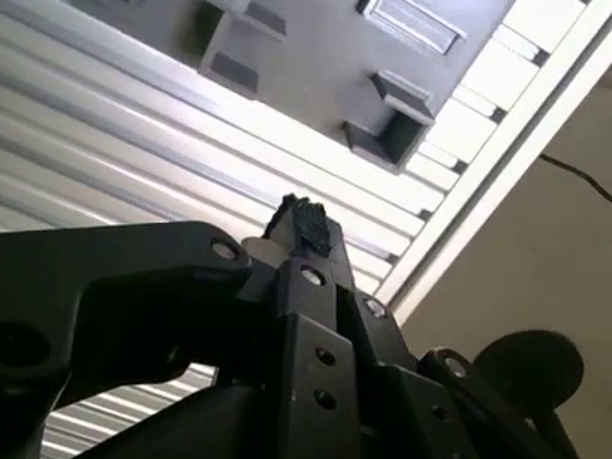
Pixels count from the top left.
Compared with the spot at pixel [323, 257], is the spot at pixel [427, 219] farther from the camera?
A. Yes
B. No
A
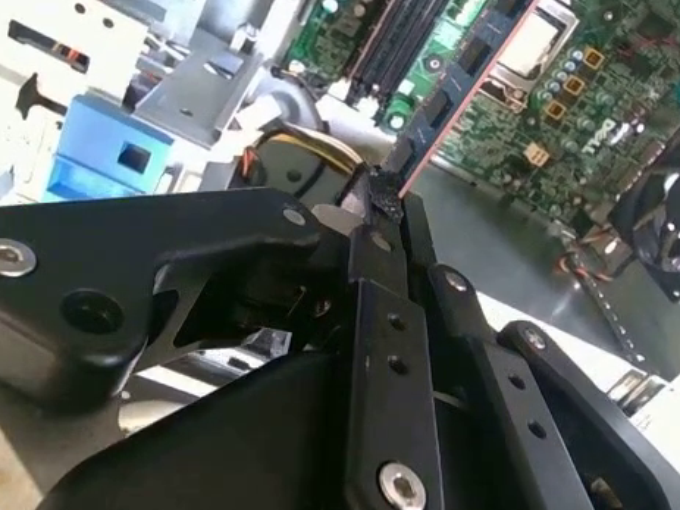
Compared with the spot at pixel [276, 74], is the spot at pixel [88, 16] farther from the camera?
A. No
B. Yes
A
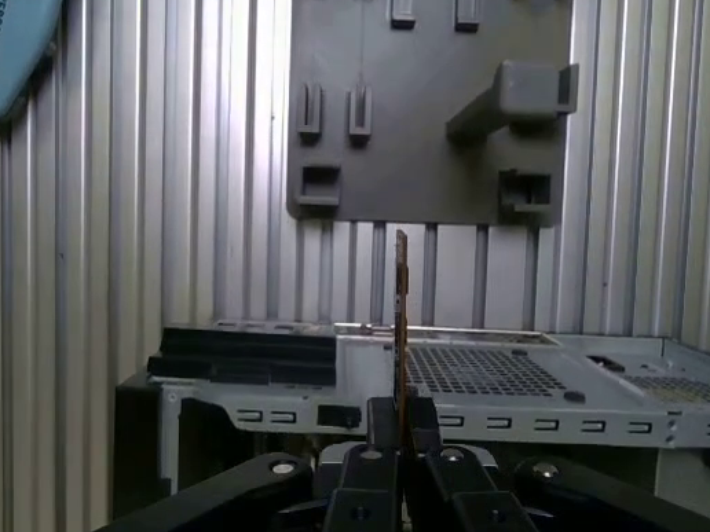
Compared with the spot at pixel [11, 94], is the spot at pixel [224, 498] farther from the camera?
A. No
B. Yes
A
